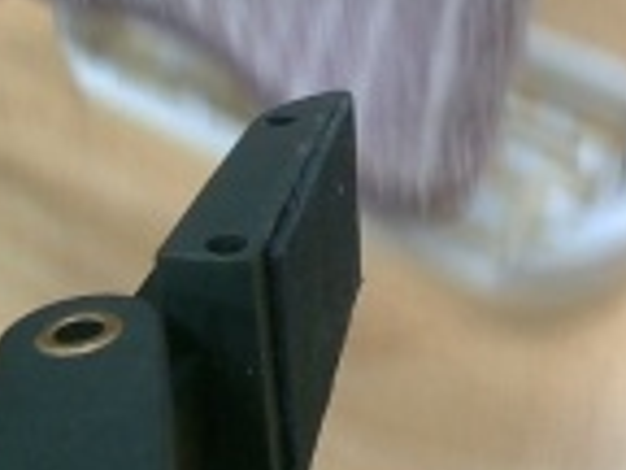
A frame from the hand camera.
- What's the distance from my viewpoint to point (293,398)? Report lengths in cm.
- approx. 7.9 cm
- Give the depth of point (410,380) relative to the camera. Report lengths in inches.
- approx. 8.1 in
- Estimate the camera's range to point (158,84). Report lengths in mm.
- approx. 248 mm
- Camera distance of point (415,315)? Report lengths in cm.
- approx. 21.4 cm
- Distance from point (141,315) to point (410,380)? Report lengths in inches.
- approx. 5.4 in
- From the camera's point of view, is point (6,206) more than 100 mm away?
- yes
